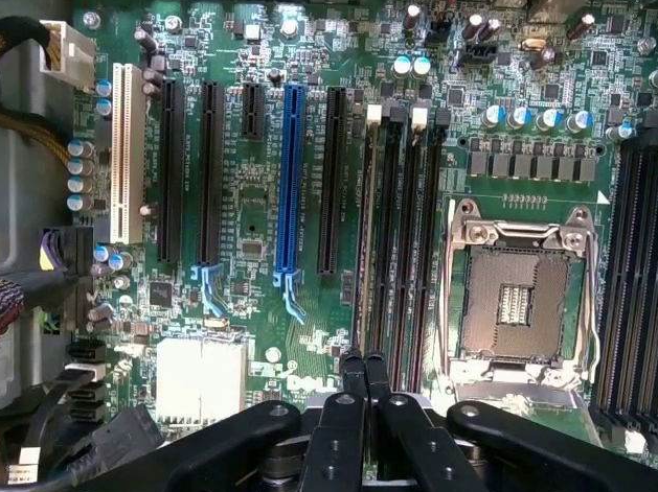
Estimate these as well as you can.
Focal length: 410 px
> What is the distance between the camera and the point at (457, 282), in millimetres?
206 mm
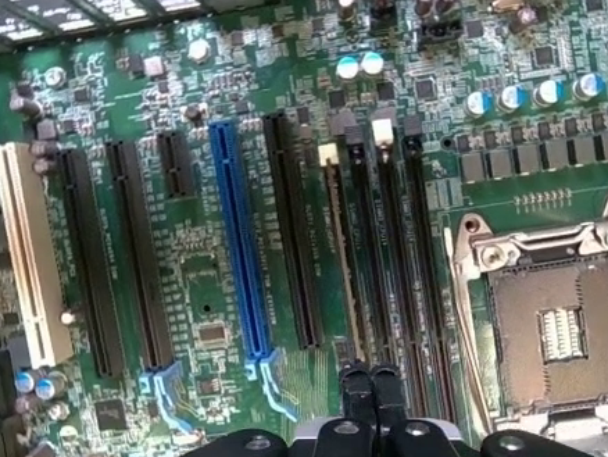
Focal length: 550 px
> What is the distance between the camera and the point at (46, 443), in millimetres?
227 mm
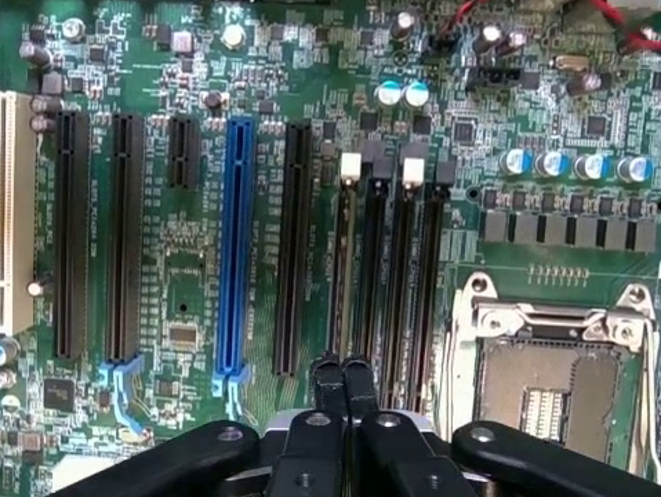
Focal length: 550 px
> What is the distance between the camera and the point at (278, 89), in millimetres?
190 mm
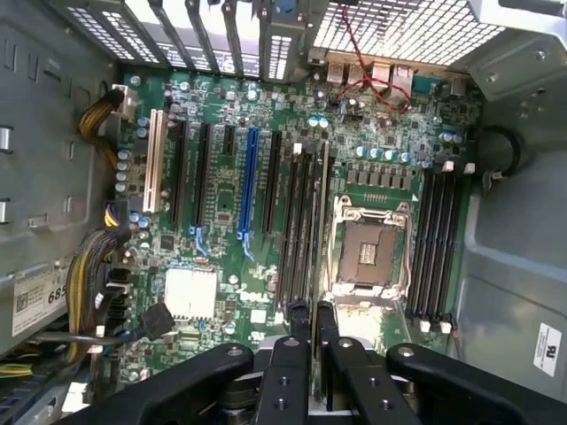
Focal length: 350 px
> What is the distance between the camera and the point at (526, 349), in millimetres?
241 mm
